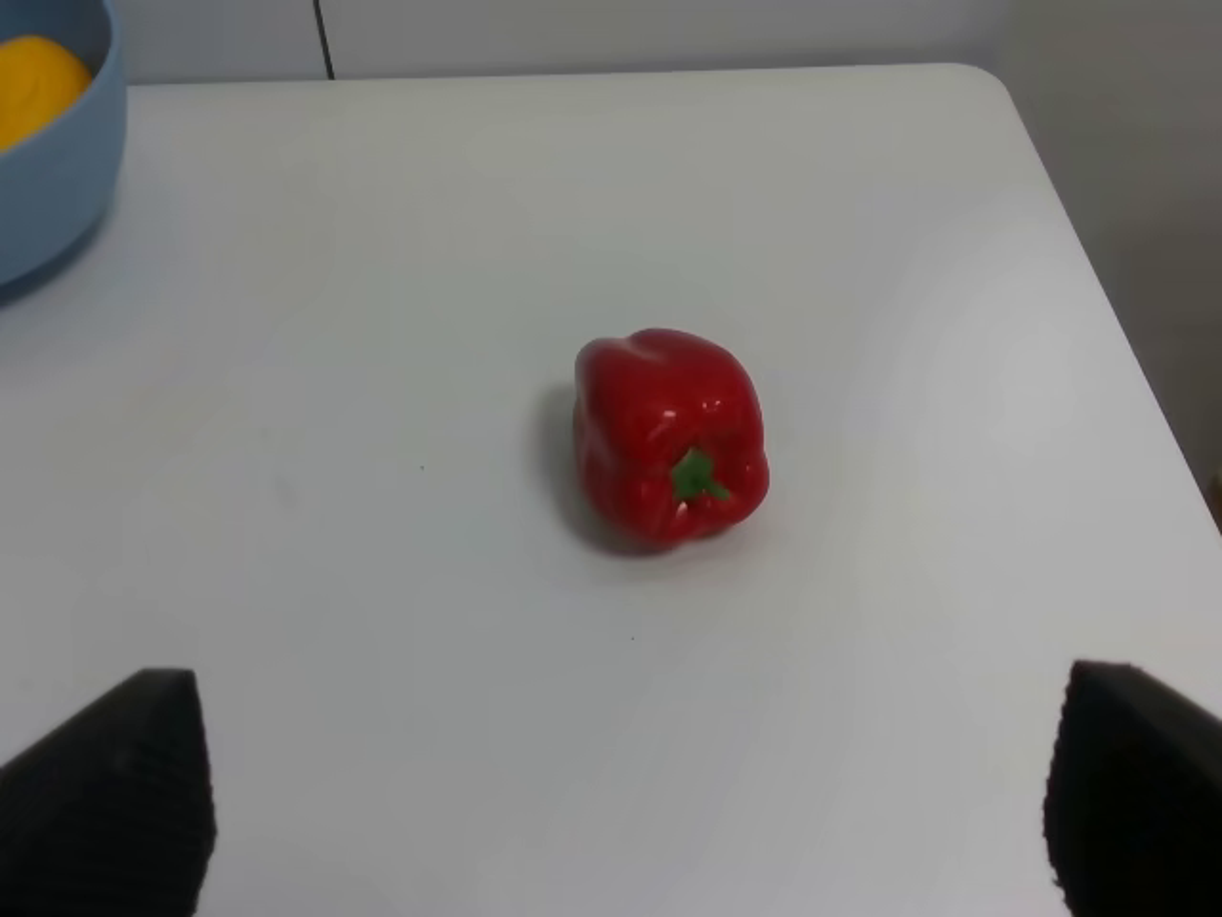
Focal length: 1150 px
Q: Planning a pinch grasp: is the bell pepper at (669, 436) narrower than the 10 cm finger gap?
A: Yes.
